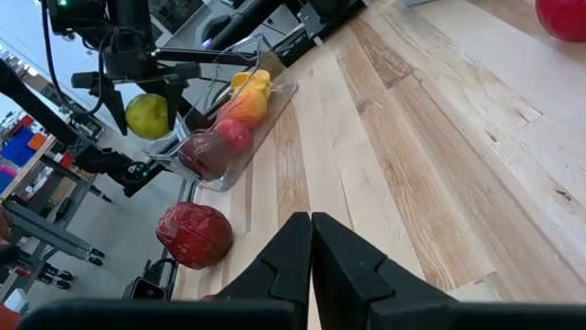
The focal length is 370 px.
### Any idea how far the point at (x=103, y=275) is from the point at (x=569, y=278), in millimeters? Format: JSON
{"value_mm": 3397}

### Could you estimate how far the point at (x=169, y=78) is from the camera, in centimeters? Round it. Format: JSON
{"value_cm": 53}

